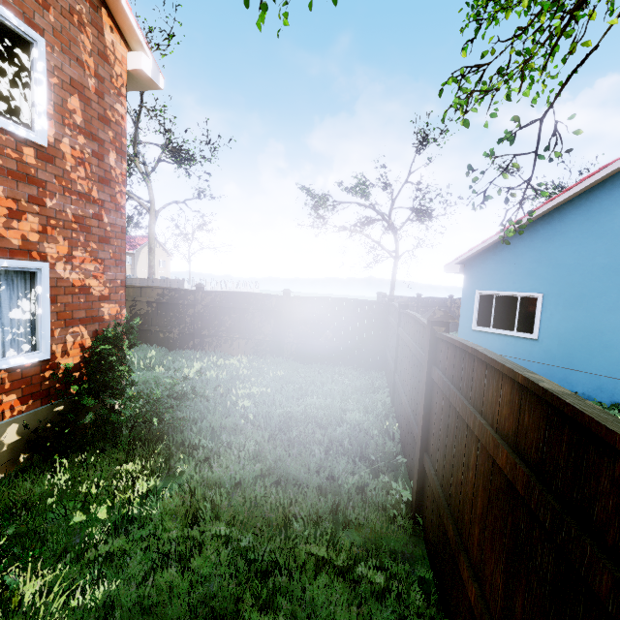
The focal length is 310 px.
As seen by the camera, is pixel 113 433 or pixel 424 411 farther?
pixel 113 433

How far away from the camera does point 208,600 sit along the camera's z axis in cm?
252

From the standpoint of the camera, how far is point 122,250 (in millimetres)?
5844

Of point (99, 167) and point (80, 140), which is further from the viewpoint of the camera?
point (99, 167)

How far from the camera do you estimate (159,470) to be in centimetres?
432

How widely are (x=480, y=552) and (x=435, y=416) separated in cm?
142

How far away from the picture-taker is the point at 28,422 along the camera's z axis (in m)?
4.37

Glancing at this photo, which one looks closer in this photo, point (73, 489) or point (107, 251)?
point (73, 489)

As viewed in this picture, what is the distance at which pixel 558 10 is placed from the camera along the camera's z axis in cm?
419

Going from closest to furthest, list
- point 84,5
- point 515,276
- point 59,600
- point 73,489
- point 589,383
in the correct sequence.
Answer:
point 59,600 < point 73,489 < point 84,5 < point 589,383 < point 515,276

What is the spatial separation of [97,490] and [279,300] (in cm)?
729

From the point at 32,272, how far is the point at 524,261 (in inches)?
473

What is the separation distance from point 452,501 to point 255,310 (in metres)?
8.66

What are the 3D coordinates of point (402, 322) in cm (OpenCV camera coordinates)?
(193, 25, 646)

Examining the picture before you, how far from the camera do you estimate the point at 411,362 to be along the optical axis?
506cm

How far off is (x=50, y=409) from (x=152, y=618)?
12.1ft

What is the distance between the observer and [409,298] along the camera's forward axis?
17484mm

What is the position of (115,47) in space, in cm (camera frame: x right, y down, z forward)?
(-337, -455, 538)

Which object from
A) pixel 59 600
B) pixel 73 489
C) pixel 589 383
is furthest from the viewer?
pixel 589 383

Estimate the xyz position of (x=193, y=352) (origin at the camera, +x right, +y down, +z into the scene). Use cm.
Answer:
(-400, 144, 1062)

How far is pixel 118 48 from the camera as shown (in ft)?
17.9

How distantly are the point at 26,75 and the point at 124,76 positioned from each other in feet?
6.06

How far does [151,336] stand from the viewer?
11.3 m
